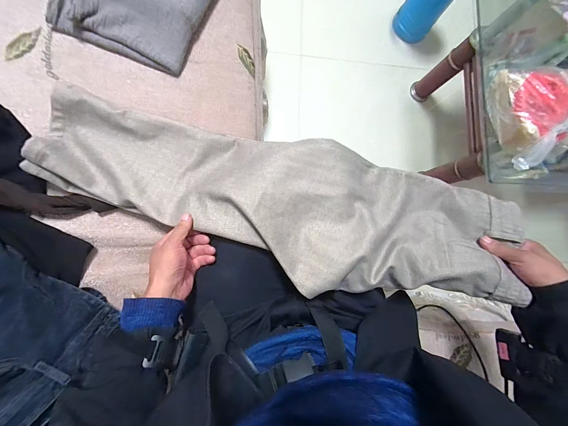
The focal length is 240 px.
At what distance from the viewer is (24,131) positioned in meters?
0.435

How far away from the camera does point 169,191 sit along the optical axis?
0.448 meters

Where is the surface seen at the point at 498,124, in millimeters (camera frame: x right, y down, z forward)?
(458, -190, 518)

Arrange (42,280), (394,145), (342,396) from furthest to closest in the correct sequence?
(394,145), (42,280), (342,396)

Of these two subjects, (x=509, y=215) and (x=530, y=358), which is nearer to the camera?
(x=530, y=358)

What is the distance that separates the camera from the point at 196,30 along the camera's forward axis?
485mm

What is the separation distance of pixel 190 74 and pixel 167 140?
15.0 centimetres

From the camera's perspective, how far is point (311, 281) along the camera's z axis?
0.389 m

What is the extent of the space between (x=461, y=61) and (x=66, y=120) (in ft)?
3.447

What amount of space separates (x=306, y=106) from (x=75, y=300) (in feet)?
3.370

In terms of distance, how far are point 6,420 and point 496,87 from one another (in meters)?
0.991

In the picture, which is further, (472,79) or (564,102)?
(472,79)

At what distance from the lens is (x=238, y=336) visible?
390 mm

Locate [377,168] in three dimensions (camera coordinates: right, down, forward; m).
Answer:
(0.187, -0.089, 0.485)

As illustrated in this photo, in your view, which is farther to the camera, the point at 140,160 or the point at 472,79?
the point at 472,79

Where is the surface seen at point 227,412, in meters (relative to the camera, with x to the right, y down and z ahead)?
(-0.061, 0.214, 0.260)

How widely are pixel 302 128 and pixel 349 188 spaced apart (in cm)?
75.3

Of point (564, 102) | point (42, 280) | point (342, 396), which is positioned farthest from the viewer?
point (564, 102)

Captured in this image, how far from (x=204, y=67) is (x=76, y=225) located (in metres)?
0.387

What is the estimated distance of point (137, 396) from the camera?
268 mm

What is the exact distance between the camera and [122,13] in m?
0.443

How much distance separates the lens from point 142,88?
47.6 cm

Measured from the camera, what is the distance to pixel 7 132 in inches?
16.64
